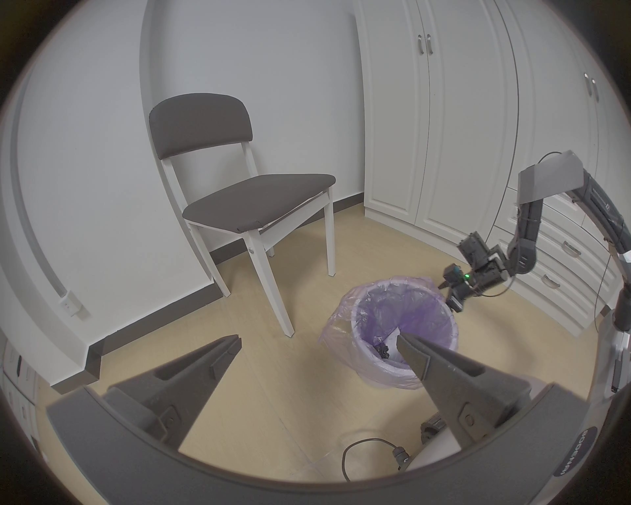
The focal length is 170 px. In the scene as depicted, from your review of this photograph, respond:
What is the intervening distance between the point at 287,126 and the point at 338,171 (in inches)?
19.48

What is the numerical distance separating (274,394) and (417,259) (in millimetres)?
857

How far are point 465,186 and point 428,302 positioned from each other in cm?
64.2

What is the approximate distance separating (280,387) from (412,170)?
1098 mm

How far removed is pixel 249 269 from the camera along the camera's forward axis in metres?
0.859

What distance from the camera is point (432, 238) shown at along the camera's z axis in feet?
2.793

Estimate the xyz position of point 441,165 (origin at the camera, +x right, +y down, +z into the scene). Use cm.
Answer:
(60.3, -42.0, 63.6)

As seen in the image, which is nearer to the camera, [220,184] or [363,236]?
[220,184]

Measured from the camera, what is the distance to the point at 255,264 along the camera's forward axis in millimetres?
359

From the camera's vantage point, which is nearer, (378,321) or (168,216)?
(378,321)

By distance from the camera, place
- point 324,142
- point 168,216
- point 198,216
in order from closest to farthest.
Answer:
1. point 198,216
2. point 168,216
3. point 324,142

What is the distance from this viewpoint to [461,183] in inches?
23.49

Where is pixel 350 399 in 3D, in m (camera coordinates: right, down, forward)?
(0.098, 0.400, 0.370)

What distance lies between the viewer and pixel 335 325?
337mm

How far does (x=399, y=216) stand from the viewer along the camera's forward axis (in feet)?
3.171

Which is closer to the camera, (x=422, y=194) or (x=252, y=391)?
(x=252, y=391)

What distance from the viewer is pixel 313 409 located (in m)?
0.358

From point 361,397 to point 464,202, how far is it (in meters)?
0.897

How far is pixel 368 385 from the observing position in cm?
39.6

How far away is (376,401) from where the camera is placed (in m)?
0.356

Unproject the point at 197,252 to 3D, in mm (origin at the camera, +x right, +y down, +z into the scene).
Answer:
(-466, -4, 594)

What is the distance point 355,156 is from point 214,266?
1.200m

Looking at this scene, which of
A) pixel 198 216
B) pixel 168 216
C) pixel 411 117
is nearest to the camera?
pixel 198 216
